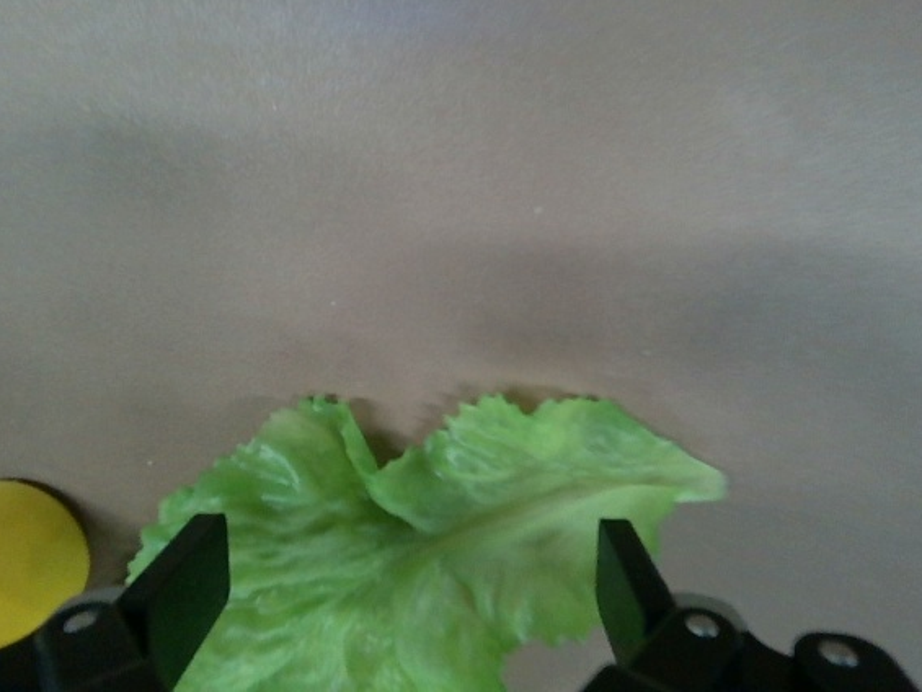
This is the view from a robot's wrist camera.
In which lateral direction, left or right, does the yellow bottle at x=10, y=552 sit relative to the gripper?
left
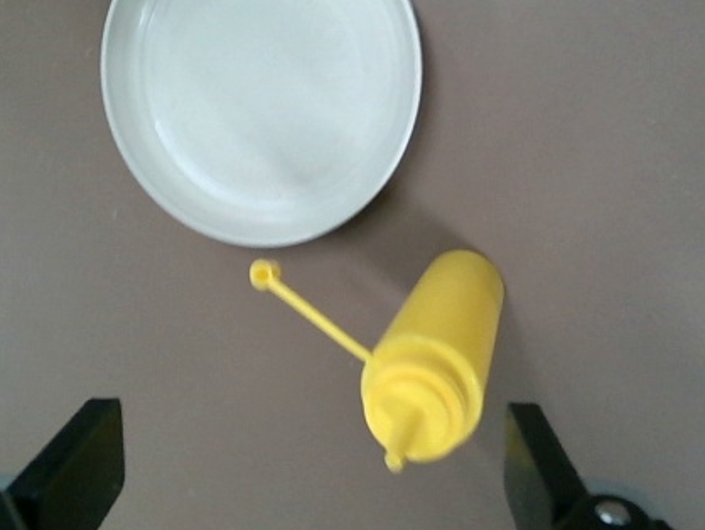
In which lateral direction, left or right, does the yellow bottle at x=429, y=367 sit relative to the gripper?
right
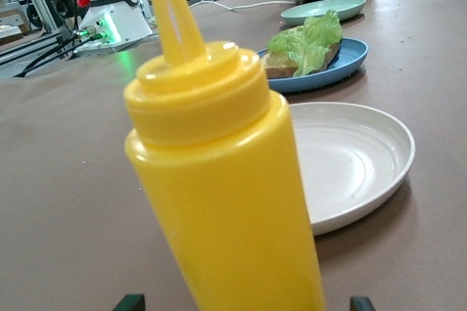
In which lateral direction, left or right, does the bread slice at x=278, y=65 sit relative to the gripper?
right
